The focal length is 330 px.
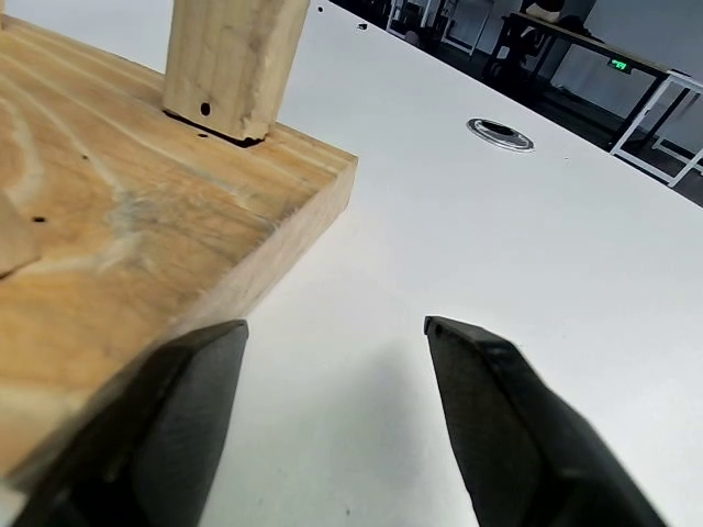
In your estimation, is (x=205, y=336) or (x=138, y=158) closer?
(x=205, y=336)

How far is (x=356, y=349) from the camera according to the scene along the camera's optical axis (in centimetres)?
12.2

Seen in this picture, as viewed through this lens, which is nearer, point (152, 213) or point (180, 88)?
point (152, 213)

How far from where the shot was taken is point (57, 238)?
0.095 metres

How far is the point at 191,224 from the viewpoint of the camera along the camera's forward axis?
10.8 cm

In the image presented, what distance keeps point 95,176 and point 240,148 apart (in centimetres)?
6.0

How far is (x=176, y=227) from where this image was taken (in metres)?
0.106

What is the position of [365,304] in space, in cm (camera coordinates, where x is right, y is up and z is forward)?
(0.8, -0.6, 13.7)

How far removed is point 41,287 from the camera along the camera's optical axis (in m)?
0.085

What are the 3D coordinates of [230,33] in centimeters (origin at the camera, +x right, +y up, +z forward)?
(-4.8, 10.5, 13.6)

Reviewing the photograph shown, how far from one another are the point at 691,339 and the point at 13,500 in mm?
272

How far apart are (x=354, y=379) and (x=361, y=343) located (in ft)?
0.050

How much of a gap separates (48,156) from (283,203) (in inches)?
3.22

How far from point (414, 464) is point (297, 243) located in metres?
0.091

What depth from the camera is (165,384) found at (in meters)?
0.064

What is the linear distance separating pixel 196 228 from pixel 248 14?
0.094 meters

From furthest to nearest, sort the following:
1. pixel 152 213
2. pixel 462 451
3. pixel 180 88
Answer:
pixel 180 88 → pixel 152 213 → pixel 462 451

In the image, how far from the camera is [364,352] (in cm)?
12.2

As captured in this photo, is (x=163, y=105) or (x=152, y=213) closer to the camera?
(x=152, y=213)

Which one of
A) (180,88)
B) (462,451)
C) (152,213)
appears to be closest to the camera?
(462,451)

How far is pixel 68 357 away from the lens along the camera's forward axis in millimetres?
76

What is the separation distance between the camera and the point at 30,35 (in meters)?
0.192

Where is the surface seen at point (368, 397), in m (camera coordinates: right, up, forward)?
(0.007, -0.036, 0.111)
